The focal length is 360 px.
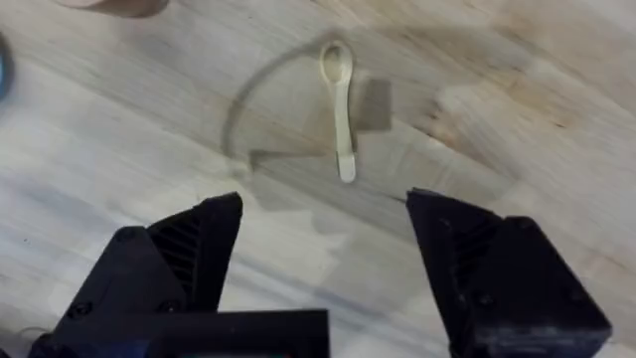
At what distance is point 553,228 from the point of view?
327 millimetres

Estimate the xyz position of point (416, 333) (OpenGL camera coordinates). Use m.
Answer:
(0.094, -0.159, -0.361)

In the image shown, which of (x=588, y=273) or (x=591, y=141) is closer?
(x=591, y=141)

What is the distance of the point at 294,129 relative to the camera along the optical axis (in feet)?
0.962

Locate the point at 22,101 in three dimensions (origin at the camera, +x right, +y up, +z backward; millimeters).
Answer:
(-233, 56, -282)

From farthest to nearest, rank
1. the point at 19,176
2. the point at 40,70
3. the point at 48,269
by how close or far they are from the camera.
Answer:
the point at 48,269 → the point at 19,176 → the point at 40,70

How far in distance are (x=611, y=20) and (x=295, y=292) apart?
13.42 inches

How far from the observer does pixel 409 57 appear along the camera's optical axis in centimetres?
27.8

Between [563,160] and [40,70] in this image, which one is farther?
[563,160]

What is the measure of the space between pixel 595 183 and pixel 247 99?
0.304 meters

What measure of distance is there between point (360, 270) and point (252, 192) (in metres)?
0.123

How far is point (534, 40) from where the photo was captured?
27.7 centimetres

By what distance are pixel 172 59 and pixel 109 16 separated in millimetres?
51

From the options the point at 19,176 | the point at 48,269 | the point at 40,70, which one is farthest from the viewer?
the point at 48,269

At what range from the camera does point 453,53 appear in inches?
10.95

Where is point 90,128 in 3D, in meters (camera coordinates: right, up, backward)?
(-0.185, 0.036, -0.290)

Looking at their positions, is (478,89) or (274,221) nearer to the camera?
(478,89)

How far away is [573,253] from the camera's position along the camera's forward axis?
1.103ft

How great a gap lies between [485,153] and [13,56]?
1.231 feet

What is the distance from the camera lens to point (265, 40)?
272mm

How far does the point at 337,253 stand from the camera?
33.0 cm

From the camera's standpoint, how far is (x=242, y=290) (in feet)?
1.120
